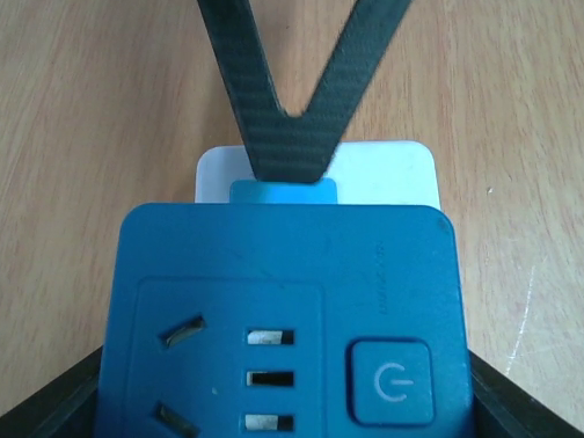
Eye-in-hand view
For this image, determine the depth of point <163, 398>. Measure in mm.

70 mm

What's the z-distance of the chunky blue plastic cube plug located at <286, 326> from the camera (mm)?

73 mm

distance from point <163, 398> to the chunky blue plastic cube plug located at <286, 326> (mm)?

22 mm

